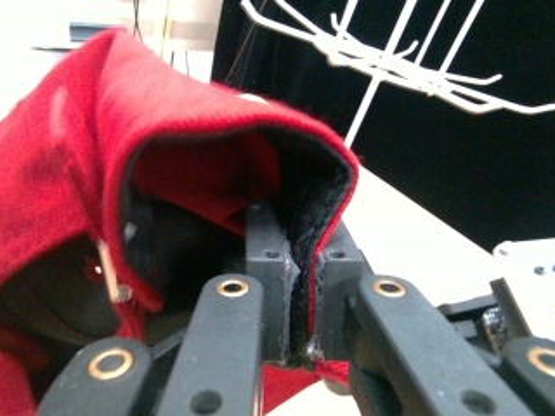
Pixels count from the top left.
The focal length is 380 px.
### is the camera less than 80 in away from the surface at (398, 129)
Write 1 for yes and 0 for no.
1

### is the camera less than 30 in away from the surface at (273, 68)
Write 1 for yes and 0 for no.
0

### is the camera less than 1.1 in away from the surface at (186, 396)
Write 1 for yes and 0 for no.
0

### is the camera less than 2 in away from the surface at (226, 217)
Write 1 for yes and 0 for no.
0

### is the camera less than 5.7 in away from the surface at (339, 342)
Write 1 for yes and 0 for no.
1

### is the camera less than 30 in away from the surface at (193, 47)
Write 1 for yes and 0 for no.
0

